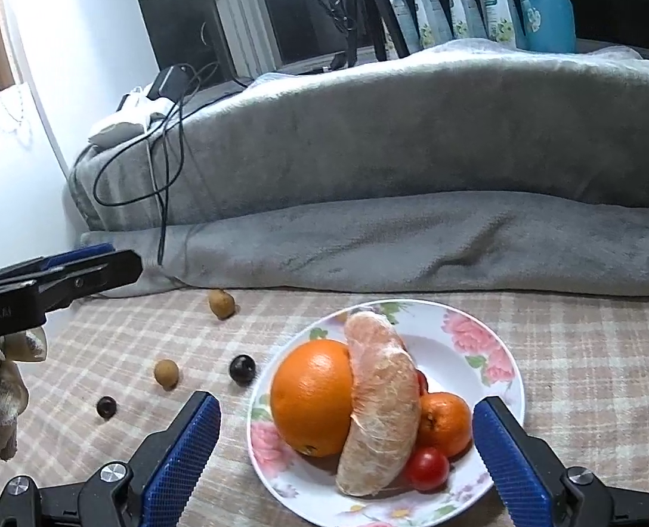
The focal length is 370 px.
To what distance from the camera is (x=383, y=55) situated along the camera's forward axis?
0.457 m

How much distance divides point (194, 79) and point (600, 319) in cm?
55.5

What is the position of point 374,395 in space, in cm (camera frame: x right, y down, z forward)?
(2.6, 6.9, 18.4)

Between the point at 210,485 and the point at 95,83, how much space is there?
2.259ft

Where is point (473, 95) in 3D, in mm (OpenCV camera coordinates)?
(122, -144, 268)

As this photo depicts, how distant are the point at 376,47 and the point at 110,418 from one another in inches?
21.77

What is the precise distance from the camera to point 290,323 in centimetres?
34.7

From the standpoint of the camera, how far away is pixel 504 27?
0.486m

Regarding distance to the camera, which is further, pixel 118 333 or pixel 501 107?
pixel 118 333

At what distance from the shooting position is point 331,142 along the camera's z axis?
0.341 metres

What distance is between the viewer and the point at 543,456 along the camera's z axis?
7.2 cm

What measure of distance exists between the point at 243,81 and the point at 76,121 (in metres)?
0.617

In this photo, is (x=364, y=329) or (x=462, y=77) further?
(x=462, y=77)

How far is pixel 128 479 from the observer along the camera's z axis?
0.067 metres

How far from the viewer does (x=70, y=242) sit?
0.525 metres

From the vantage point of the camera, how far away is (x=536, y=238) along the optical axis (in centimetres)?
27.5

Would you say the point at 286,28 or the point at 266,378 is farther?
the point at 286,28

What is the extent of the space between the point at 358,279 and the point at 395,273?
1.48 inches

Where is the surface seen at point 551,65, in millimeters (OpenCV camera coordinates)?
(182, -171, 230)

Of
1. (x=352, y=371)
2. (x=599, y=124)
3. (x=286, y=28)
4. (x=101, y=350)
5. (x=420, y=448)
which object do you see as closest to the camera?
(x=420, y=448)

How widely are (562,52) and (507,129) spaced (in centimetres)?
33.8

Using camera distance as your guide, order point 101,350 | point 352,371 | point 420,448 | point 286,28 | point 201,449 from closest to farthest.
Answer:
point 201,449 → point 420,448 → point 352,371 → point 101,350 → point 286,28

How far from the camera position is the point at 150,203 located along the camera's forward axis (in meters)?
0.473
